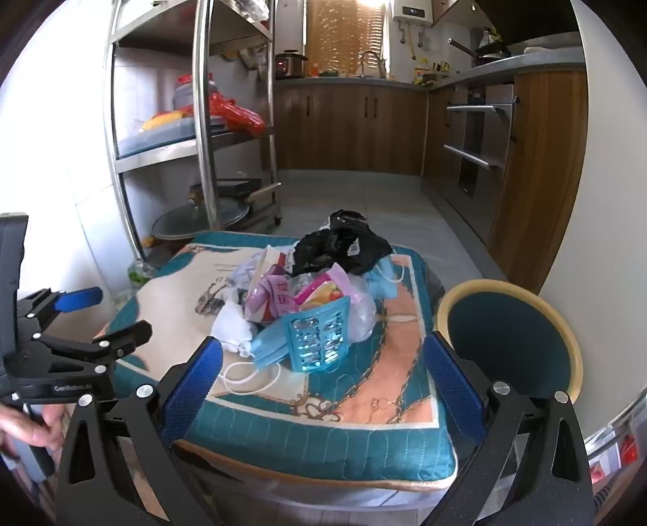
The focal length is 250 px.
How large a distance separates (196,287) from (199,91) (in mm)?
414

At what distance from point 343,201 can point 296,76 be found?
108.2cm

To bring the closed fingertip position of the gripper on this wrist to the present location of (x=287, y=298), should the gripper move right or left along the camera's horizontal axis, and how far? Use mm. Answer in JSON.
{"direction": "left", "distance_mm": 41}

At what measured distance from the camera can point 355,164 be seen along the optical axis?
1.664 metres

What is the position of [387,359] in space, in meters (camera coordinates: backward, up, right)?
(-0.273, -0.109, 0.074)

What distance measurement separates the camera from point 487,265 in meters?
0.745

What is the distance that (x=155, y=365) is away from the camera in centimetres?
24.6

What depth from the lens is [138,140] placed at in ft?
1.469

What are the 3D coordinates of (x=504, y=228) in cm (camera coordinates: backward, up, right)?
(-63.8, 12.5, 57.7)

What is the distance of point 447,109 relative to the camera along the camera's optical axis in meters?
0.930

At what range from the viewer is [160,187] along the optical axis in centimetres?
74.7

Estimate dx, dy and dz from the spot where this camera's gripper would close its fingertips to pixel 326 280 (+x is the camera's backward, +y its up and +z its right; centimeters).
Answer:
(-10.5, 2.5, 0.1)

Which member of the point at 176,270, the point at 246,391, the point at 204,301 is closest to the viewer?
the point at 246,391

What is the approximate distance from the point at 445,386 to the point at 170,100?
43.94 inches

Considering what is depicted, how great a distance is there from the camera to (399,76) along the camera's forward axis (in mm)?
1590

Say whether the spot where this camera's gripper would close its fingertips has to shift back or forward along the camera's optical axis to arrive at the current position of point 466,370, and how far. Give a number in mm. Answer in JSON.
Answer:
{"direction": "back", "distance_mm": 57}

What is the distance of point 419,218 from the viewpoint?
122.2 cm

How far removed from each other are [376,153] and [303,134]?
0.540m

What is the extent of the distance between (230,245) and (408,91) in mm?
1596

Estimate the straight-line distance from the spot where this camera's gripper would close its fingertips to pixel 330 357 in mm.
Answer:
149

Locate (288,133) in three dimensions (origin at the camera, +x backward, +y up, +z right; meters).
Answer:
(-1.585, 0.962, -0.260)

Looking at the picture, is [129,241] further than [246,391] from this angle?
Yes

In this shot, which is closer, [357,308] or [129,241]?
[357,308]

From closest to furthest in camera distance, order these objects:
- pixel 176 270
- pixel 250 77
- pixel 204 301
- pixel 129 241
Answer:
pixel 204 301 → pixel 176 270 → pixel 129 241 → pixel 250 77

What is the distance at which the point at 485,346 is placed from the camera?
1.231 ft

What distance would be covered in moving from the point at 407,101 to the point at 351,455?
1832mm
